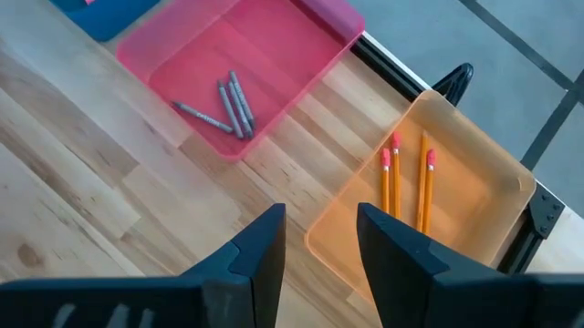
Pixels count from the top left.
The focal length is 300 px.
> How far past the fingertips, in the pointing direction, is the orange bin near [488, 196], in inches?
Around 11.2 in to go.
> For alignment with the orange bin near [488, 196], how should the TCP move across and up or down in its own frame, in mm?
Shift 264 mm right and 136 mm down.
